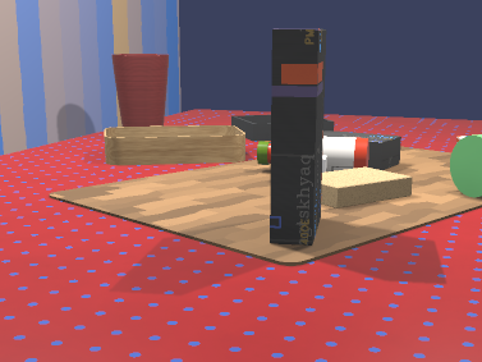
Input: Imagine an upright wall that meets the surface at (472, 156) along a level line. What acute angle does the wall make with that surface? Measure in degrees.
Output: ~0 deg
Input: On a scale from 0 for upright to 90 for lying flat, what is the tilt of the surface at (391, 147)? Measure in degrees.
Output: ~1 deg
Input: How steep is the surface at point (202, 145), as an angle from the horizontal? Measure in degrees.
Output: ~90 deg
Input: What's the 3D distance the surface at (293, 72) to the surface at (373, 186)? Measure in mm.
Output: ~228 millimetres
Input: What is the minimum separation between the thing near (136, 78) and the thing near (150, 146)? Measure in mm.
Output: ~78 millimetres
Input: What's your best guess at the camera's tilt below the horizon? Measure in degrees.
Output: ~11 deg
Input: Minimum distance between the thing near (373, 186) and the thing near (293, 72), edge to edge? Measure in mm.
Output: ~46 millimetres
